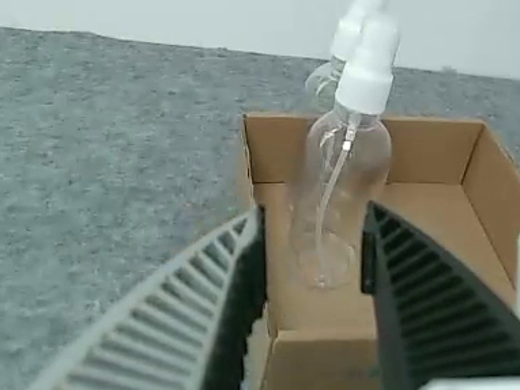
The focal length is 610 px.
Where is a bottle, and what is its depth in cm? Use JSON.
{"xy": [346, 156], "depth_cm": 29.2}
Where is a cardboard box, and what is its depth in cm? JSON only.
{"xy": [455, 184], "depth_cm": 38.5}
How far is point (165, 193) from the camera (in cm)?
32.0
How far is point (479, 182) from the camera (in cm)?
37.0
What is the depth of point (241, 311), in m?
0.106
